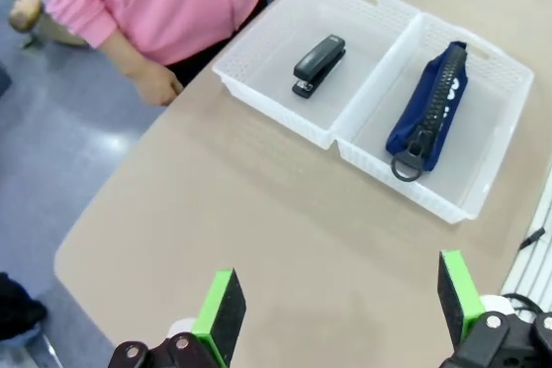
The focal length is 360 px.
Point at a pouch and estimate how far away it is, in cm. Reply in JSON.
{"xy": [429, 110], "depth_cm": 44.2}
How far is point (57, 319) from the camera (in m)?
1.302
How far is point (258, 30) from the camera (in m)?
0.557
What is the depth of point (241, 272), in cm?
46.9
